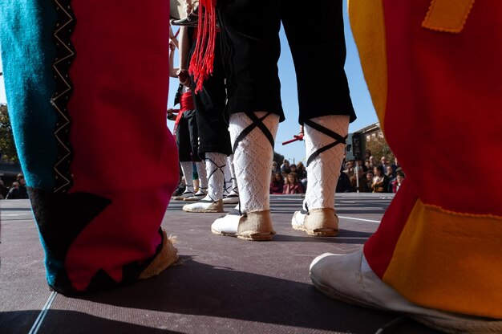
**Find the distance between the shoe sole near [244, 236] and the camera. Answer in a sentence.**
Along the camera's viewing axis, the shoe sole near [244, 236] is 1.36 m out.

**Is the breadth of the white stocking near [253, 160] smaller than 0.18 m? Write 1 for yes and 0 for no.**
1

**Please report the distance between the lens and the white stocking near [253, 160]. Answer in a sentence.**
The distance from the camera to the white stocking near [253, 160] is 1.35 m.

